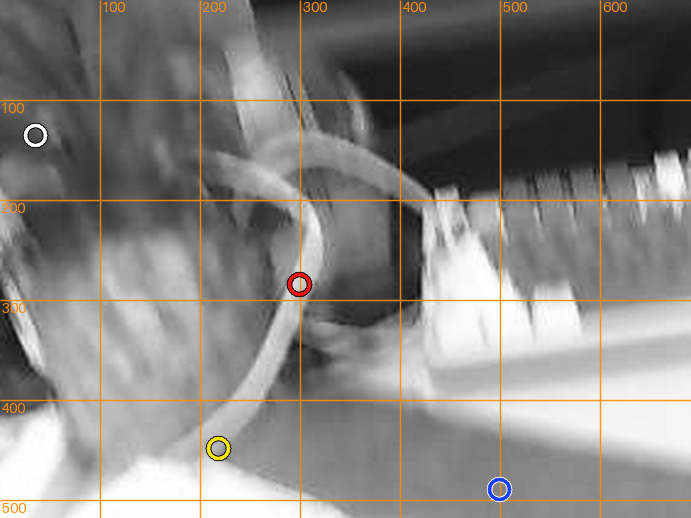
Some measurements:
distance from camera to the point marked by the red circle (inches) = 19
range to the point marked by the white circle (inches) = 19
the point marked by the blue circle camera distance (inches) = 17
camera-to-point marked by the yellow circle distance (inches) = 19
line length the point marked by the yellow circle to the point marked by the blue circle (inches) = 5
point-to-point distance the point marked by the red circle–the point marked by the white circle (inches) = 5
